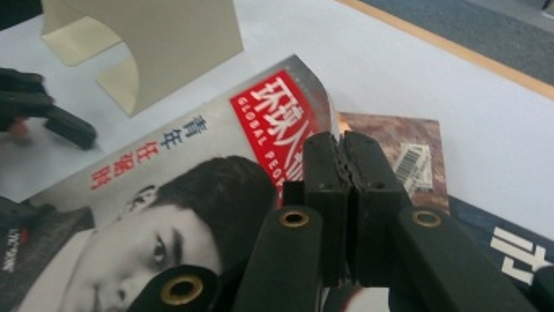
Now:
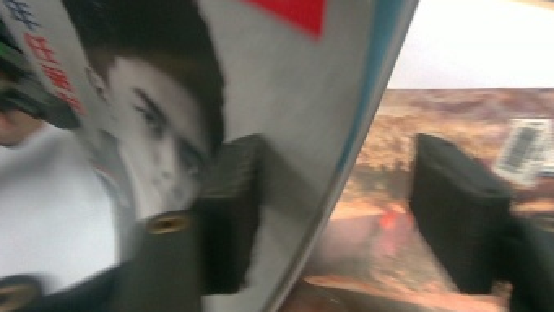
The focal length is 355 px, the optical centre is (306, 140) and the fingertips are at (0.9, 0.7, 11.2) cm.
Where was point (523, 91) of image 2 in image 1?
[411, 121]
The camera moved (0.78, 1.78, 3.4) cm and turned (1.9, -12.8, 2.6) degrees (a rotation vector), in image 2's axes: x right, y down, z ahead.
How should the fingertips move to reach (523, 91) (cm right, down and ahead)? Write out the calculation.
In image 1: (411, 121)
Lens distortion: small
With the camera's turn undone = (411, 121) rotated by (-1.9, 12.8, -2.6) degrees = (504, 124)
Parallax in y = 124 - 91 = 33 px
Pixels from centre = 124 - 140 = -16 px
Depth = (focal length * move down - pixels from centre * move ahead) / parallax = (355 * 1.78 - (-16) * 3.4) / 33 = (631.9 - (-54.4)) / 33 = 686.3 / 33 = 20.8 cm
Right of the camera ~ 12.9 cm
Down from the camera ~ -2.9 cm
Offset = (right, down, depth) - fingertips = (12.9, -2.9, 20.8) - (0.9, 0.7, 11.2) = (12.0, -3.6, 9.6) cm
Between the fingers? no
